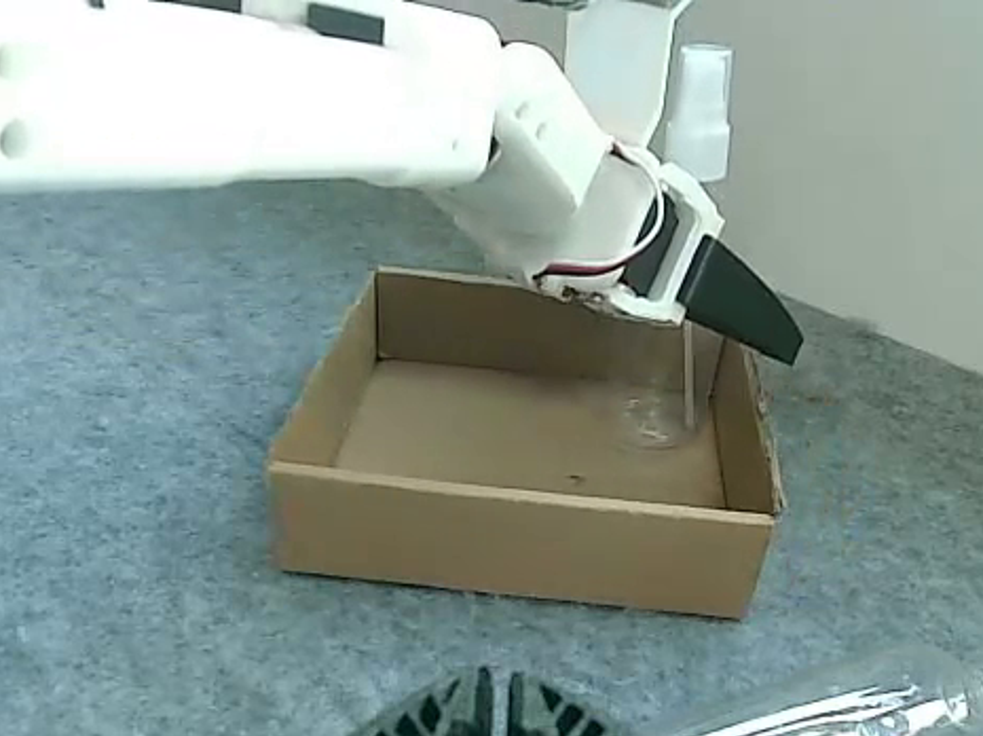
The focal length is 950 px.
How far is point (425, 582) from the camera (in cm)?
30.2
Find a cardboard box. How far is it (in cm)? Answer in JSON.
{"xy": [455, 453], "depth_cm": 36.4}
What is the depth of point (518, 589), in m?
0.301
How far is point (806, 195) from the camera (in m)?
0.490
